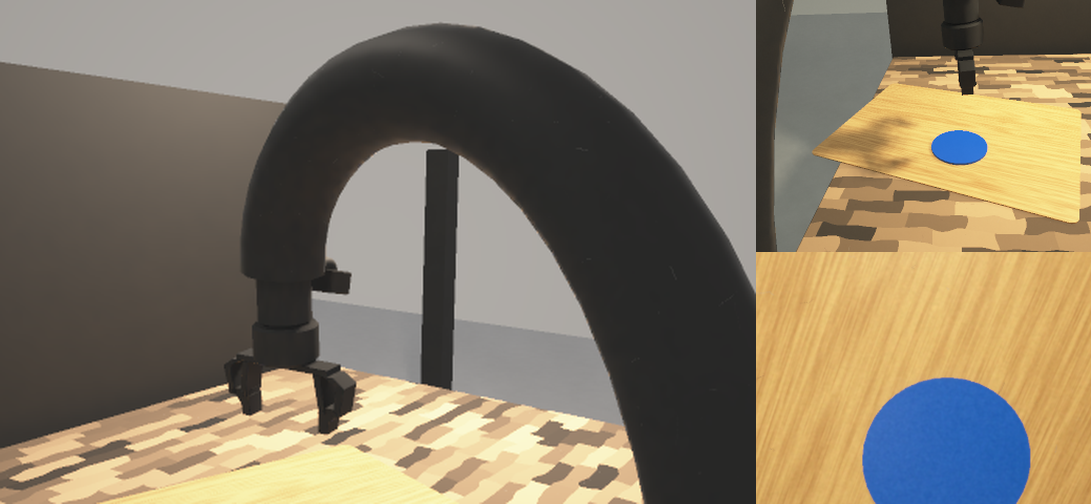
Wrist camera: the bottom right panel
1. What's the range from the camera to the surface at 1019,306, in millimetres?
232
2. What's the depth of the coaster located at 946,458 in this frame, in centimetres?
23.4
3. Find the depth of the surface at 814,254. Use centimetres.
22.7
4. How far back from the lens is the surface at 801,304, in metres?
0.229
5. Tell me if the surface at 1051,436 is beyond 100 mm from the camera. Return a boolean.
True
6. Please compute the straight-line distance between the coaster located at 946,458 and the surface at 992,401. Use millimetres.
43
